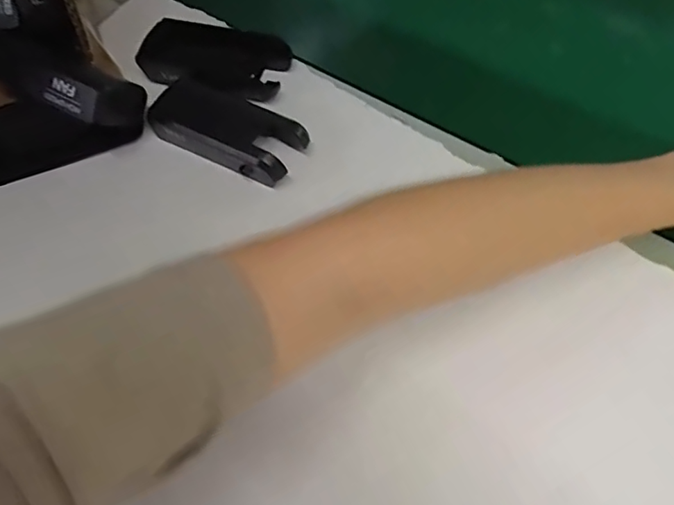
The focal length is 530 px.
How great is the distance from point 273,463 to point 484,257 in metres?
0.153

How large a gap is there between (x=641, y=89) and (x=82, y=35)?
42.0 centimetres

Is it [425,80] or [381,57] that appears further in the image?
[381,57]

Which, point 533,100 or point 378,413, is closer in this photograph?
point 378,413

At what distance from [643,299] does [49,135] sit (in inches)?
15.10

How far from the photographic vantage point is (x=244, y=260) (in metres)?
0.202

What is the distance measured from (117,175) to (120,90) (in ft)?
0.239

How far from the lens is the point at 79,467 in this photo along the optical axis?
6.98 inches

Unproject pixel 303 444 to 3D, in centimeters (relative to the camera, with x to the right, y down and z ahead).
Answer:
(-1.6, 9.9, 28.6)

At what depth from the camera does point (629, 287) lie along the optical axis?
0.274 m

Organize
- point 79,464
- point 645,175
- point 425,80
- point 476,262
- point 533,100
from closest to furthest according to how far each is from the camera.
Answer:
1. point 79,464
2. point 476,262
3. point 645,175
4. point 533,100
5. point 425,80

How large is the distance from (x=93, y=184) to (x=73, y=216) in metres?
0.031

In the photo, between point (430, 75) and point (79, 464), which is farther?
point (430, 75)

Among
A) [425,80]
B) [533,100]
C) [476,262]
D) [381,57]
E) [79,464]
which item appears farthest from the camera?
[381,57]

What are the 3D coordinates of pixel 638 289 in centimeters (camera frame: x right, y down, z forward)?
(16.3, 2.0, 27.4)

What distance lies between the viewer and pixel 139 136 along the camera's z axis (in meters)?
0.400

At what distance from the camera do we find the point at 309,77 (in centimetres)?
40.0

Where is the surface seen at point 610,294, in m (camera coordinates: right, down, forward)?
(0.144, 0.022, 0.269)

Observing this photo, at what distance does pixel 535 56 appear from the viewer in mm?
412

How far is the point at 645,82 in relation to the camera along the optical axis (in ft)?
1.275

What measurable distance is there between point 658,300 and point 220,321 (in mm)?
230

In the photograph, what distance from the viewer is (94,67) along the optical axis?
15.43 inches

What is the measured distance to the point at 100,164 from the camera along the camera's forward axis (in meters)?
0.408
